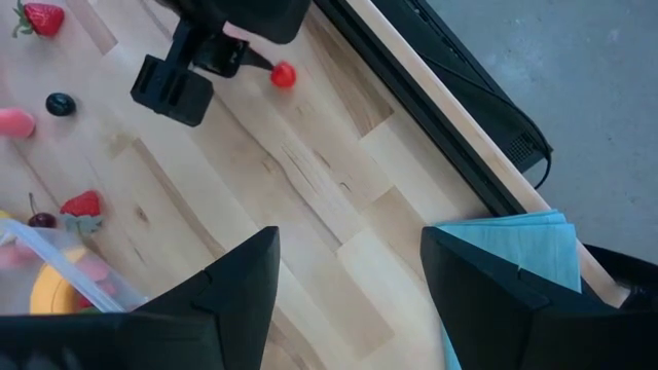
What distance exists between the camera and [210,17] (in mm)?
222

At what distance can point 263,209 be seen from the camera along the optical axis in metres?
0.336

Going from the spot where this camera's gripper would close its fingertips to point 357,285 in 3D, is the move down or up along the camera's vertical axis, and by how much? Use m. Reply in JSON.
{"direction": "down", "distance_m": 0.080}

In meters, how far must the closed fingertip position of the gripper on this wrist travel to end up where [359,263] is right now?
0.223

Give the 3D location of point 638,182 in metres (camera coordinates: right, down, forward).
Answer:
(1.025, -0.002, 1.087)

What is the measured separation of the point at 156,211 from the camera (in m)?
0.350

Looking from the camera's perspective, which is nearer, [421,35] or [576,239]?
[576,239]

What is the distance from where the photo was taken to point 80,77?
367 mm

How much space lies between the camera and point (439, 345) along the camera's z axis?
0.313m

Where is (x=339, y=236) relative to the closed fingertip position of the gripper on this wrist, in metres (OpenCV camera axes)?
(0.002, 0.034, 0.217)

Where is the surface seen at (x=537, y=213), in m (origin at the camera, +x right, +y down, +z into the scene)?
(0.179, 0.026, 0.282)

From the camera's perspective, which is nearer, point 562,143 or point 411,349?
point 411,349

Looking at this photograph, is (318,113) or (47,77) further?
(47,77)

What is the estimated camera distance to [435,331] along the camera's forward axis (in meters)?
0.314

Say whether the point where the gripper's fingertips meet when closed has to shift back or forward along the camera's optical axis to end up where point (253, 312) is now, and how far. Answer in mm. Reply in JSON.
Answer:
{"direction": "back", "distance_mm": 34}

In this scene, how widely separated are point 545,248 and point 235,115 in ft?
1.017

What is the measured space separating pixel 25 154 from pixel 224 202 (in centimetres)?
24.3

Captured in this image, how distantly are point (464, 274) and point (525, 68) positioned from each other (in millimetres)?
1319

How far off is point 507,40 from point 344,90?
1.107 m

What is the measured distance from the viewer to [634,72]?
110.3cm

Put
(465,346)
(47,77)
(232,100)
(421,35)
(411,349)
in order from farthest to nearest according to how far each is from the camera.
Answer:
(421,35) > (47,77) > (232,100) > (411,349) > (465,346)

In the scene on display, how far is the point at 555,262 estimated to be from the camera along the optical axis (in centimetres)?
27.7

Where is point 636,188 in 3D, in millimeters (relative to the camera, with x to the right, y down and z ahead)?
(1019, 18, 1087)

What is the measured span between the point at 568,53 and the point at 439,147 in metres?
1.160

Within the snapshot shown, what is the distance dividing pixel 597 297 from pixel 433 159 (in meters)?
0.184

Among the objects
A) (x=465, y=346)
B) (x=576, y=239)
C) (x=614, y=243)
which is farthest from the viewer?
(x=614, y=243)

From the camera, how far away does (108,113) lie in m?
0.361
